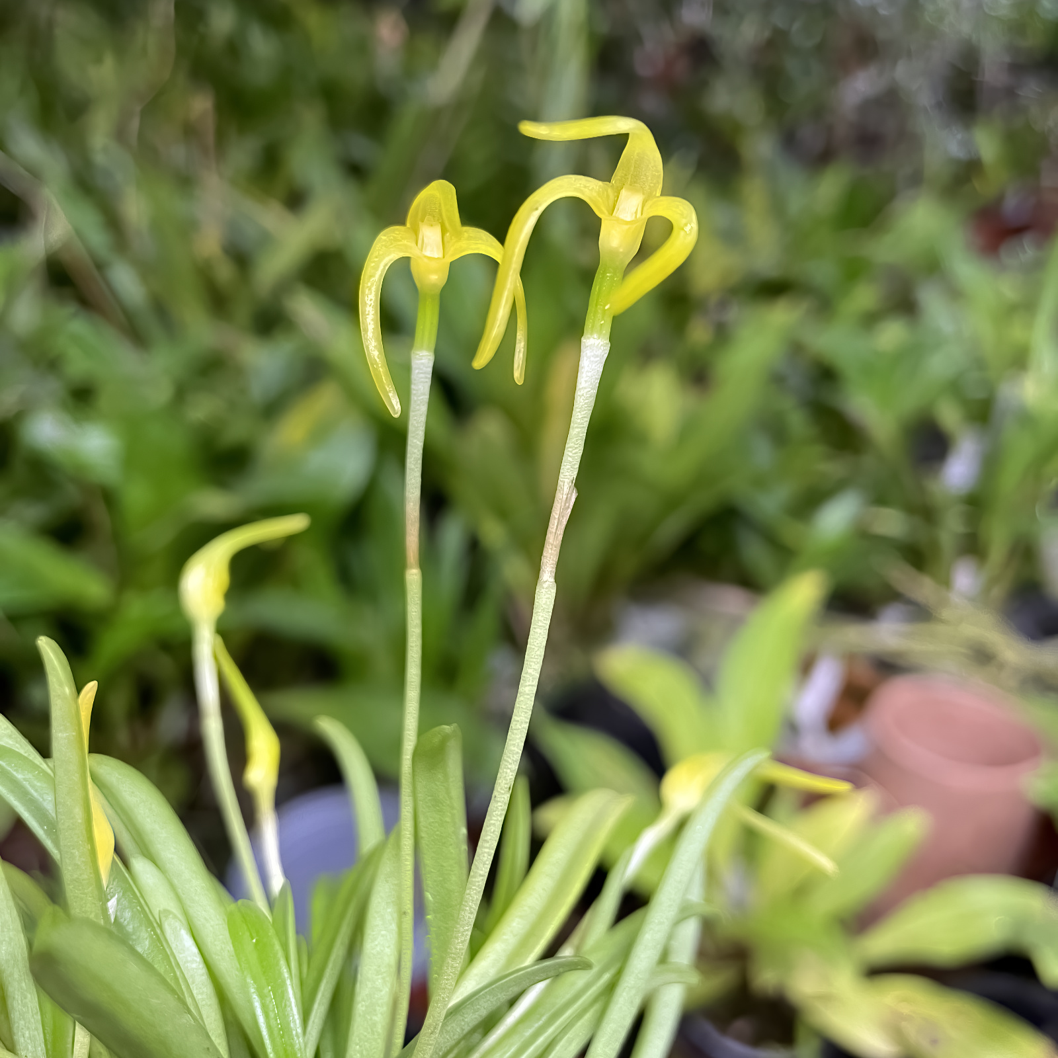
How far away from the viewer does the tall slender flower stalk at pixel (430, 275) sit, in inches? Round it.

about 5 inches

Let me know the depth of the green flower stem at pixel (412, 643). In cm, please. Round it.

about 15 centimeters

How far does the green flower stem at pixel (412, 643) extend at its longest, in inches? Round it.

about 4 inches

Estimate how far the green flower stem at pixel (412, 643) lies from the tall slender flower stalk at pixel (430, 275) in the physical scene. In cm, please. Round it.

about 5 centimeters

